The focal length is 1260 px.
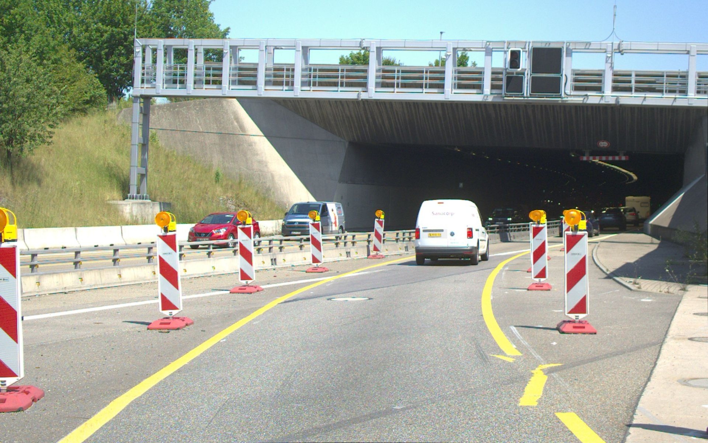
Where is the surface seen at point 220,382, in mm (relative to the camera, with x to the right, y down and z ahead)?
(-1159, 1450, 11187)

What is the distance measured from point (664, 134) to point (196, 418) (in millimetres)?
70983

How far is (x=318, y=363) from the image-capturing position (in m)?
12.5

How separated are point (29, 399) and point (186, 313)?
8.84 meters

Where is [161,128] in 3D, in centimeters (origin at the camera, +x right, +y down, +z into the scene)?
(-949, -440, 6313)

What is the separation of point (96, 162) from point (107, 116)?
11.6 metres

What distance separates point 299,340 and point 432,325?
2.61m

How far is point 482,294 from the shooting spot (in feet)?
75.3

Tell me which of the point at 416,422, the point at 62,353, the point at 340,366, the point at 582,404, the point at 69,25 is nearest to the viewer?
the point at 416,422

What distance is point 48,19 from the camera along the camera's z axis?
2685 inches

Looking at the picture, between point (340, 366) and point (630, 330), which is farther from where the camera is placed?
point (630, 330)

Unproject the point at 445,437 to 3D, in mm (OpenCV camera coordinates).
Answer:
(639, 1484, 8581)

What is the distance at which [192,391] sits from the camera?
35.4 feet

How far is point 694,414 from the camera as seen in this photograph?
31.3 ft

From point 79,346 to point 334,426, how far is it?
611 cm

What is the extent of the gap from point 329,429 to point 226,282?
59.3ft

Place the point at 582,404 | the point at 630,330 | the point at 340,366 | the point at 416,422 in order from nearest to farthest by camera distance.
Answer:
1. the point at 416,422
2. the point at 582,404
3. the point at 340,366
4. the point at 630,330

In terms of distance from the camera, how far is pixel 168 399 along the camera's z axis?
10095 millimetres

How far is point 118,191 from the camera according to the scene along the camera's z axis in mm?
59069

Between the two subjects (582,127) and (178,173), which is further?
(582,127)

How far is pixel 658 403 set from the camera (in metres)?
10.1

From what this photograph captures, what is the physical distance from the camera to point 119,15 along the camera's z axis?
75.4 m

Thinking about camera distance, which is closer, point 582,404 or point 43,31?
point 582,404
